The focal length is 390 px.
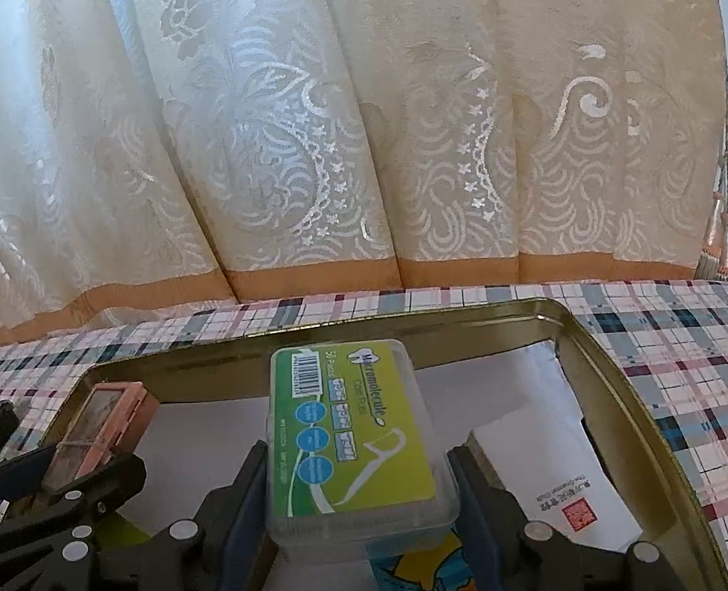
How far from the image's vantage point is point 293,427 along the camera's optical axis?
108 mm

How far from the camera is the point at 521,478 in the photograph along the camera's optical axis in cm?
12.6

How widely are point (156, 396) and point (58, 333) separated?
0.925 feet

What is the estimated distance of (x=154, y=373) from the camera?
0.21m

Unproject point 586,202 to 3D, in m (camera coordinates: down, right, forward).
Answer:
(-0.078, 0.171, 0.259)

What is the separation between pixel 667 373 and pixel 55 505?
1.075 feet

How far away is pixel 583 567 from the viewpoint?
5.5cm

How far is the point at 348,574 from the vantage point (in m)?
0.12

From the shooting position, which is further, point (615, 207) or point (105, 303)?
point (105, 303)

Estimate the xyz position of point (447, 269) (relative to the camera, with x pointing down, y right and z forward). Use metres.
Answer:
(-0.022, 0.067, 0.307)

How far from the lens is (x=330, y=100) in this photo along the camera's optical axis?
0.24 metres

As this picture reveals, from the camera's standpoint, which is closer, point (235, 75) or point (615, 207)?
point (235, 75)

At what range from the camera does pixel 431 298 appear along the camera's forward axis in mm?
300

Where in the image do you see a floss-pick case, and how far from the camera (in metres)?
(354, 444), 0.103 metres

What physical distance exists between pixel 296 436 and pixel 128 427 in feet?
0.32

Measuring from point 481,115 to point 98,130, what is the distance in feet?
0.95

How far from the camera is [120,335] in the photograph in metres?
0.33

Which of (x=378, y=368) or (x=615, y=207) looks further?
(x=615, y=207)
